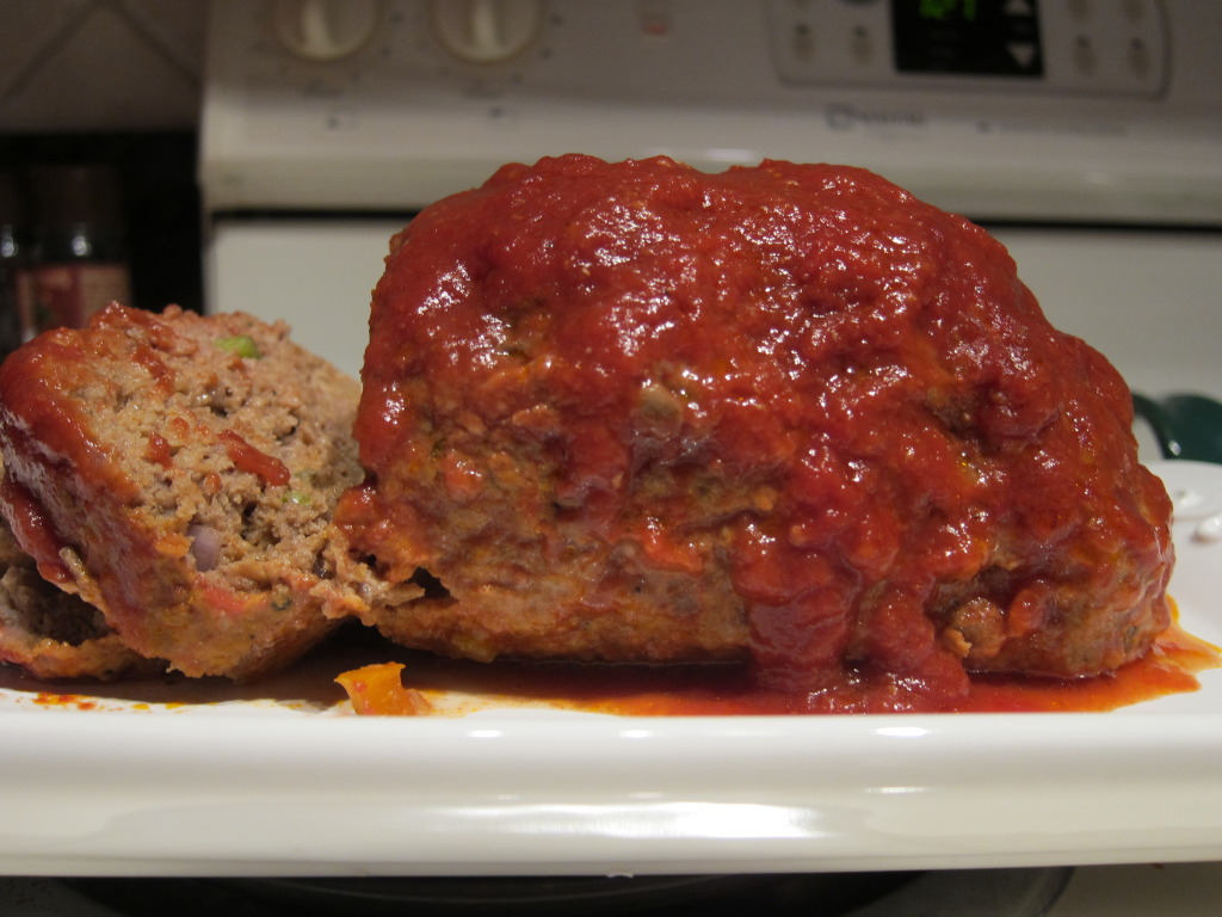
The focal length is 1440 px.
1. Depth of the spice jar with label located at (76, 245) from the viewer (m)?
0.763 m
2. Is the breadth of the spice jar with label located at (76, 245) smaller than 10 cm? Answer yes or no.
Yes
